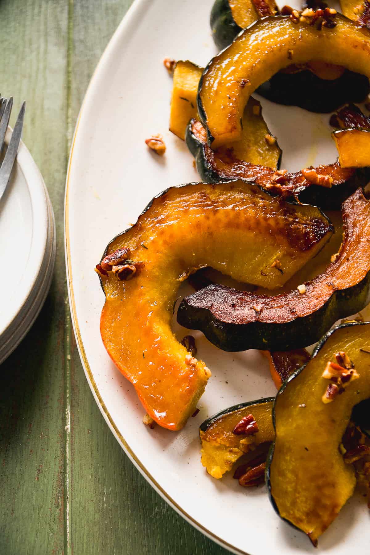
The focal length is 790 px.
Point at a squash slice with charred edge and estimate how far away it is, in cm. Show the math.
Position in the image: (181, 252)
Edges: (119, 368), (262, 190)
Apparent span = √((262 − 119)² + (368 − 190)²) = 228 px
Physical span ≈ 9.1 cm
Depth = focal length × physical span / apparent span = 790 × 9.1 / 228 = 31.5 cm
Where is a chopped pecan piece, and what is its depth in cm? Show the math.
Position in the image: (340, 373)
Edges: (324, 371), (359, 375)
Apparent span = √((359 − 324)² + (375 − 371)²) = 35 px
Physical span ≈ 1.3 cm
Depth = focal length × physical span / apparent span = 790 × 1.3 / 35 = 29.3 cm
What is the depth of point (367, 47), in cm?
34.5
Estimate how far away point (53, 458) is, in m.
0.338
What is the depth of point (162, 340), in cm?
30.1
